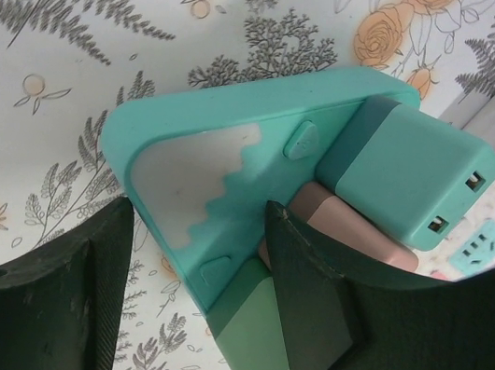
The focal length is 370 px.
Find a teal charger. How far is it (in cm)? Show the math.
Location: (411, 171)
Edge pixels: (368, 218), (443, 122)
Span in the image = sqrt((443 - 368)^2 + (218 - 122)^2) = 122 px
True span: about 4.1 cm
Depth = focal length * true span / span in the image = 370 * 4.1 / 122 = 12.4 cm
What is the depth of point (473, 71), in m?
0.199
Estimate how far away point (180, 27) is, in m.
0.150
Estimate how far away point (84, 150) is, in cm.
16.1
